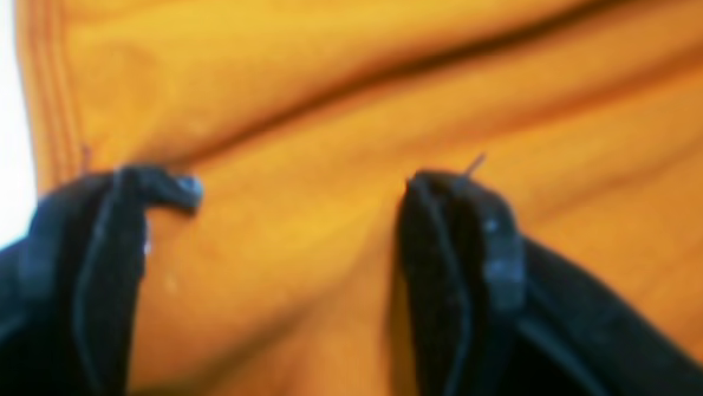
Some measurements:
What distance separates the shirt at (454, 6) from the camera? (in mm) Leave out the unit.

136

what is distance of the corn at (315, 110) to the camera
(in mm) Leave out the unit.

No corn visible.

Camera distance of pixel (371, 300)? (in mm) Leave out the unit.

120

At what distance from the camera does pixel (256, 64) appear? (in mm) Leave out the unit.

120

